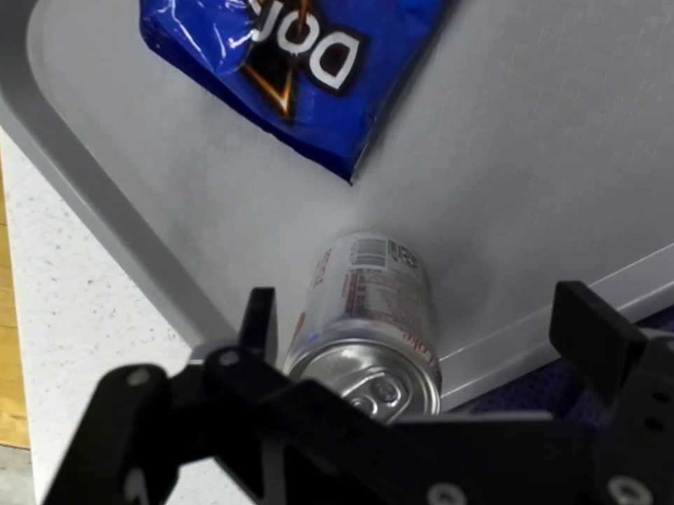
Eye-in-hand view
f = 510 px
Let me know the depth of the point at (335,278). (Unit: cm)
Approximately 21.4 centimeters.
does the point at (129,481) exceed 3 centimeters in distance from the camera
Yep.
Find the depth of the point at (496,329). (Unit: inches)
Approximately 10.9 inches.
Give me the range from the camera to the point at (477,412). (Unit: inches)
Approximately 10.8 inches.
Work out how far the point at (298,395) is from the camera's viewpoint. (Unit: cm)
Approximately 9.5 centimeters.
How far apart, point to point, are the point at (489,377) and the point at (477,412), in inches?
Approximately 0.8 inches.
